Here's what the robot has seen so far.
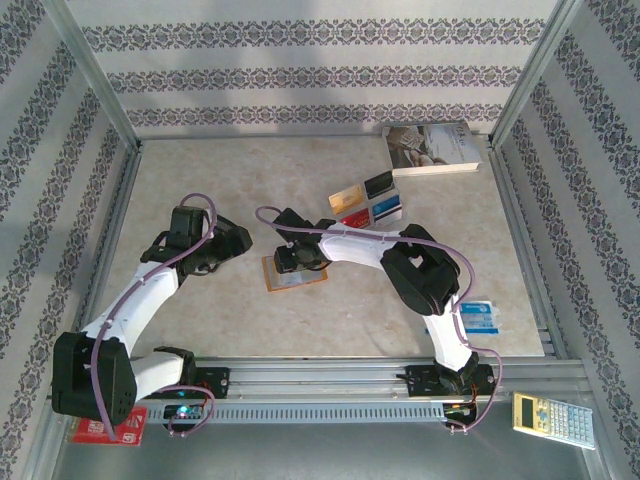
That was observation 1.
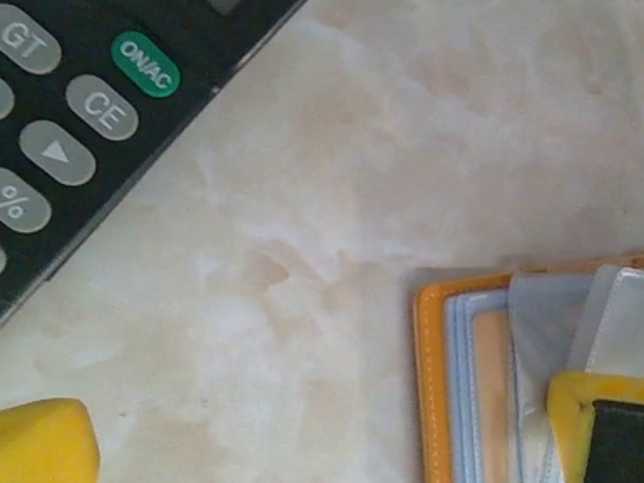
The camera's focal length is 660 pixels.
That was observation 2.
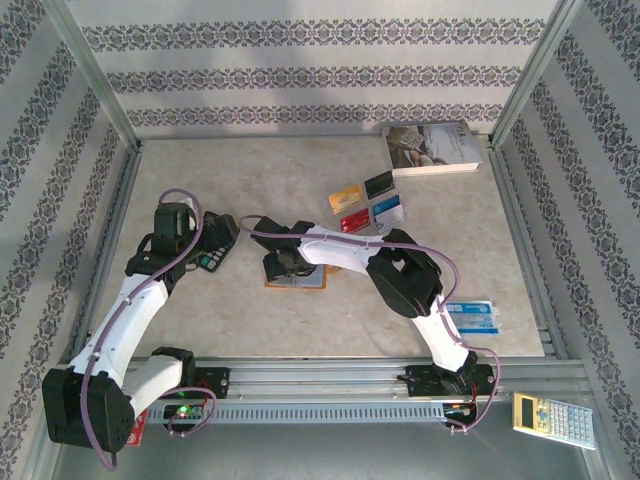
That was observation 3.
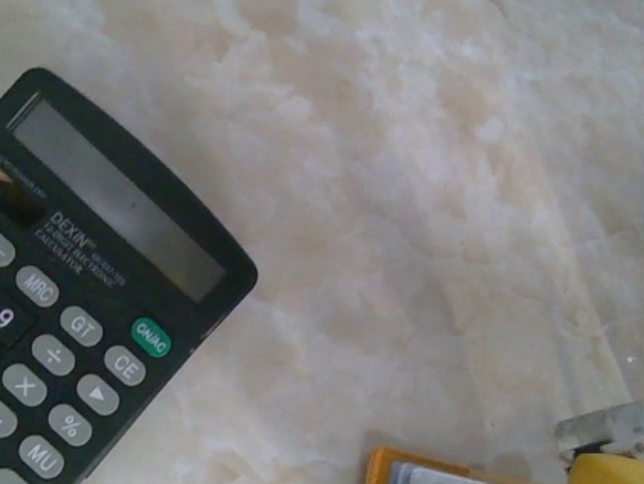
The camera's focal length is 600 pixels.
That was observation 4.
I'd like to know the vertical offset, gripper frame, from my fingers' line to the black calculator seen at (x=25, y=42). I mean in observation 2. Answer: 4.0 cm up
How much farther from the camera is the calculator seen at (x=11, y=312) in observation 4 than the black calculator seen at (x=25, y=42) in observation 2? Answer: 7.2 cm
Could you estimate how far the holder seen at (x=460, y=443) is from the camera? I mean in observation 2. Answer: 21.1 cm
